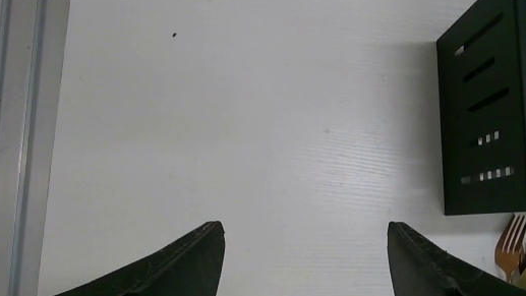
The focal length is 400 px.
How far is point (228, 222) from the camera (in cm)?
37.1
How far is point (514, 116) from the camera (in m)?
0.299
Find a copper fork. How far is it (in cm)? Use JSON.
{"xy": [509, 247], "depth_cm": 41.0}
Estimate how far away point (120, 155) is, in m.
0.361
